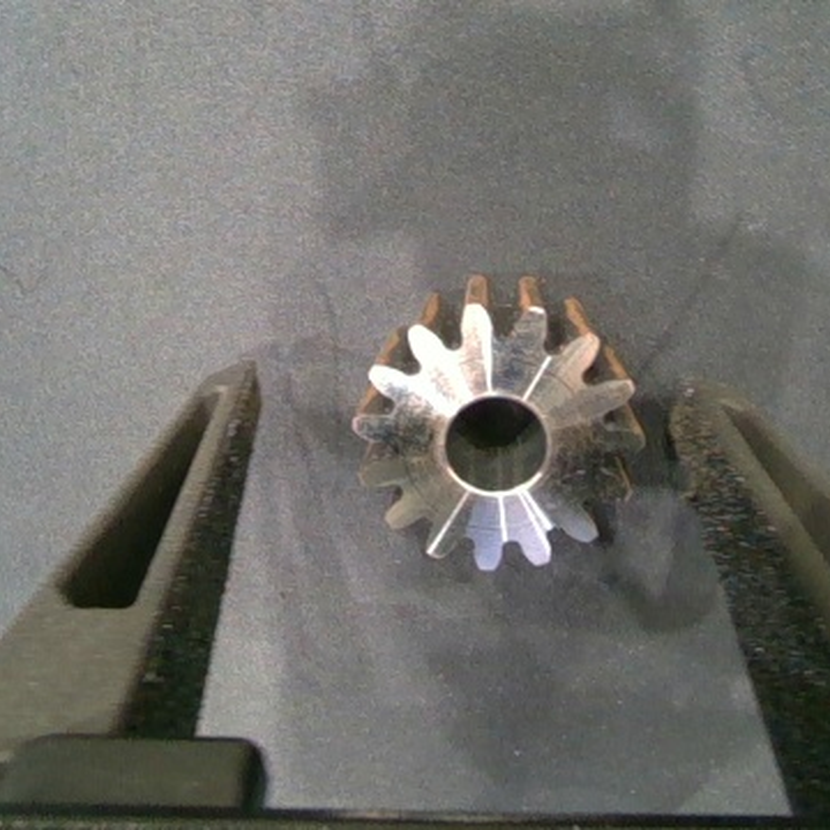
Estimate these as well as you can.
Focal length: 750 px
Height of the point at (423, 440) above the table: 0.021m
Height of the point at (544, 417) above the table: 0.020m
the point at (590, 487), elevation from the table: 0.023m
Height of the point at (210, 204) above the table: 0.000m
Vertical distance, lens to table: 0.130m
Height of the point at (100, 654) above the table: 0.075m
